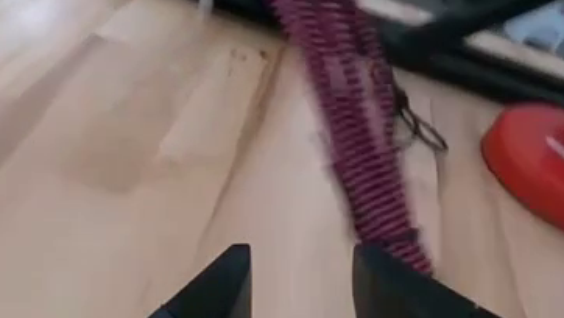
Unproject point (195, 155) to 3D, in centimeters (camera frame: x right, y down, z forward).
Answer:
(-5.4, -0.2, 31.1)

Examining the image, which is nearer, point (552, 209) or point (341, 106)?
point (341, 106)

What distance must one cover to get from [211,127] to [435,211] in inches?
6.23

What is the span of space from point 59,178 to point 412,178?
22.8 centimetres

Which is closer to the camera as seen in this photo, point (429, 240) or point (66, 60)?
point (429, 240)

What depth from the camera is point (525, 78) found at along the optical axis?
52.0cm

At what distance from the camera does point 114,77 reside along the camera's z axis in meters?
0.35

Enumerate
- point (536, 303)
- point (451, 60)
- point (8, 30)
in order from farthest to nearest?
point (451, 60) > point (8, 30) > point (536, 303)

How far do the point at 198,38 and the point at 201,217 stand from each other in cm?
20.7

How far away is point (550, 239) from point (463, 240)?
2.93 inches

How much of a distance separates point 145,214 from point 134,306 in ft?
0.19

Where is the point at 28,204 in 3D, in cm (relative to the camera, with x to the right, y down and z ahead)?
(-12.7, 2.3, 24.5)

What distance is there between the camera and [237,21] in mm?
474

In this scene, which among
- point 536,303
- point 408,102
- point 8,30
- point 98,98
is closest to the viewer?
point 536,303

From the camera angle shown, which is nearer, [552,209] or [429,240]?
[429,240]

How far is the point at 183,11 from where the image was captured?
0.46m

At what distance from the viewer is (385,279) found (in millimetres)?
85

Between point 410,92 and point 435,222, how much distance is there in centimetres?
16.6

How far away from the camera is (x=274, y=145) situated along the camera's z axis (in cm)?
34.1

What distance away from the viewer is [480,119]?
0.46 metres

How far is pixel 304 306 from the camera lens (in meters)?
0.24

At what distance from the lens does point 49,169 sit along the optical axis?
26.8 cm

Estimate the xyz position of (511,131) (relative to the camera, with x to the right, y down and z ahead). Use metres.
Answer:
(0.178, -0.021, 0.401)
